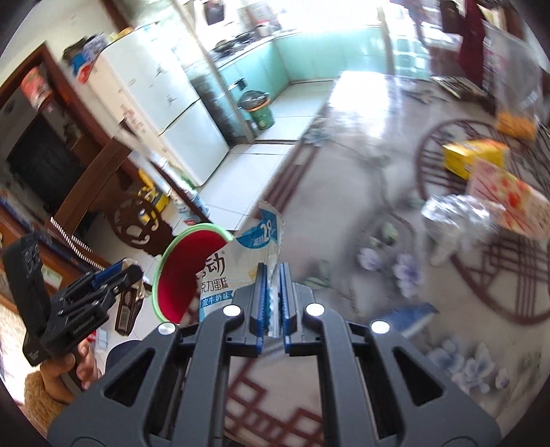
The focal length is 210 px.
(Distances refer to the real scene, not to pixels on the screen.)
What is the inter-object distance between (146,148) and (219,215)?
0.97 metres

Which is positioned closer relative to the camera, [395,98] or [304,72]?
[395,98]

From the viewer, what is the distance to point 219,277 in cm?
15.4

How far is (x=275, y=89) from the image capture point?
7.686ft

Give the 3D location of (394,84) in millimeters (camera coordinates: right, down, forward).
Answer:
(343, -375, 446)

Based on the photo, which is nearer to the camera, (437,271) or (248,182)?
(437,271)

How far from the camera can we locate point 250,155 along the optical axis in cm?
178.9

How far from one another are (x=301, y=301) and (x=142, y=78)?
165.4cm

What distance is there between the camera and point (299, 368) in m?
0.19

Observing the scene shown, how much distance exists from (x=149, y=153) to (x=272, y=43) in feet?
8.13

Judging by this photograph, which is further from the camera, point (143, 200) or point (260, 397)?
point (143, 200)

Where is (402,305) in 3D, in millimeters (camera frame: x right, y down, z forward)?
(142, 99, 187)

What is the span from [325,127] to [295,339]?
0.43 meters

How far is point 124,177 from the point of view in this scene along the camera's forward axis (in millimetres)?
2121

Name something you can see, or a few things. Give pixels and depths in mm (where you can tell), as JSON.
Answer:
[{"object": "round wire trivet", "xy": [515, 275]}, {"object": "white-and-blue snack wrapper", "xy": [237, 261], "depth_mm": 154}, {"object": "crumpled silver foil bag", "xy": [453, 213], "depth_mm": 173}, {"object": "yellow box", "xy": [471, 156]}]

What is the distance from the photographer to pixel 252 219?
33.4 cm

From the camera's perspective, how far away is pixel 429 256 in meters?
0.20

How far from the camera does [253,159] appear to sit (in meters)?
1.75
